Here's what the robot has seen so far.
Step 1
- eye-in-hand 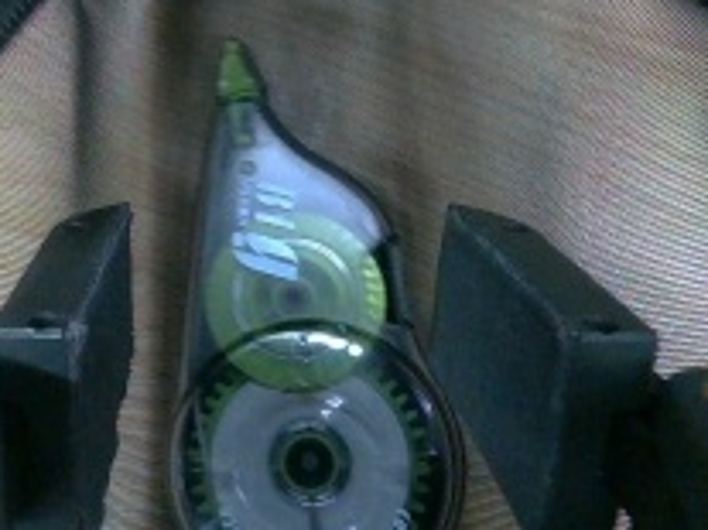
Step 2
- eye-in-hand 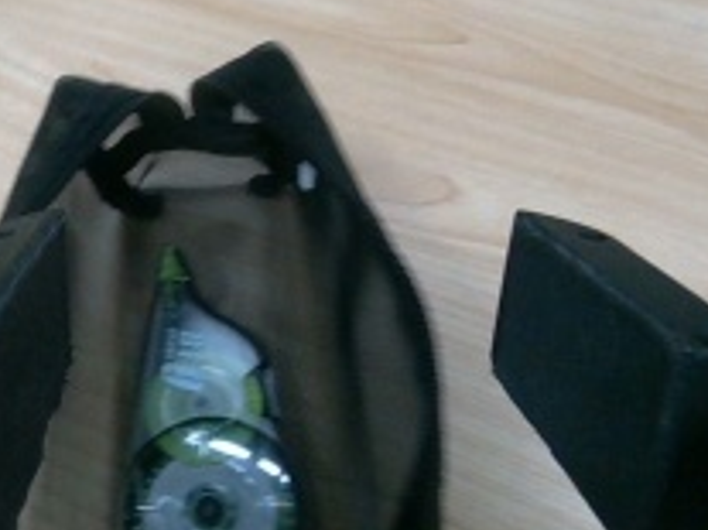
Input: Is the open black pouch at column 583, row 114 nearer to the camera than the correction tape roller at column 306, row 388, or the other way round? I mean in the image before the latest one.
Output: The correction tape roller.
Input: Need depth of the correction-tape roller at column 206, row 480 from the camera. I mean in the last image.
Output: ~0.182 m.
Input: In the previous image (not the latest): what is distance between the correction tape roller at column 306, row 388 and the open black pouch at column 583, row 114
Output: ~0.085 m.
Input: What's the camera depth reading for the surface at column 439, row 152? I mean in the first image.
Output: ~0.152 m.
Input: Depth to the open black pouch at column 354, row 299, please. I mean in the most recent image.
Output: ~0.221 m.
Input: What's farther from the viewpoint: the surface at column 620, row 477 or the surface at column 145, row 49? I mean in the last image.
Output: The surface at column 145, row 49.
